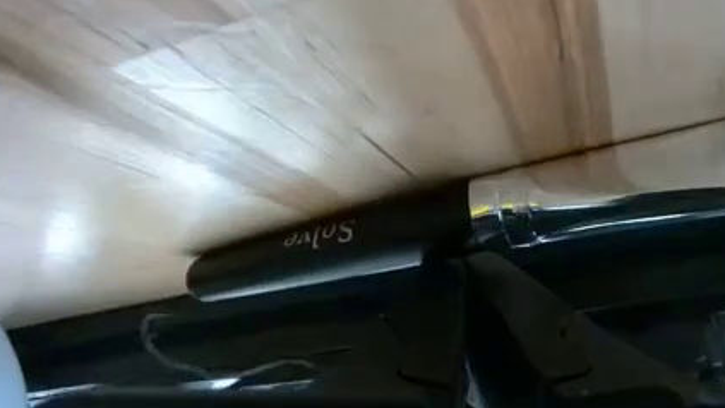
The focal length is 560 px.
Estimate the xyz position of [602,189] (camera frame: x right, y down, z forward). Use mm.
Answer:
(39, -2, 86)

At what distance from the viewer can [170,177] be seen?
3.16 inches

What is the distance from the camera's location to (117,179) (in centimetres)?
7.9

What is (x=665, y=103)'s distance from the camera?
0.073 metres

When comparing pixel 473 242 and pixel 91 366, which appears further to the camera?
pixel 91 366

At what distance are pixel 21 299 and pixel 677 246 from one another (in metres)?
0.156

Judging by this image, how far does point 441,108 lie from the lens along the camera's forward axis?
0.068 metres

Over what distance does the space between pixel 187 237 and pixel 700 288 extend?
0.324 ft

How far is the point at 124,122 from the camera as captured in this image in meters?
0.064

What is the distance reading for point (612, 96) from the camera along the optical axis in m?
0.069

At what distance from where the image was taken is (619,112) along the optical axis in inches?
2.92

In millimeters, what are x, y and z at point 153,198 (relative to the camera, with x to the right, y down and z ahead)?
(-31, -1, 88)

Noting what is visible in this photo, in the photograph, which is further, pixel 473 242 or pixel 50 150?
pixel 473 242

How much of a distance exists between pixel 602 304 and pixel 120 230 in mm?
91

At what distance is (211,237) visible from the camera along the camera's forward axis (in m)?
0.114

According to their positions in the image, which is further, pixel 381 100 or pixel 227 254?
pixel 227 254

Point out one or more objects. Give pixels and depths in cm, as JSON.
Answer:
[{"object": "silver ferrule", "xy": [652, 180], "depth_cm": 8.4}, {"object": "black-handled brush", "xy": [386, 235], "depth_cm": 10.3}]

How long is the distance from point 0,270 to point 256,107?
0.088 metres
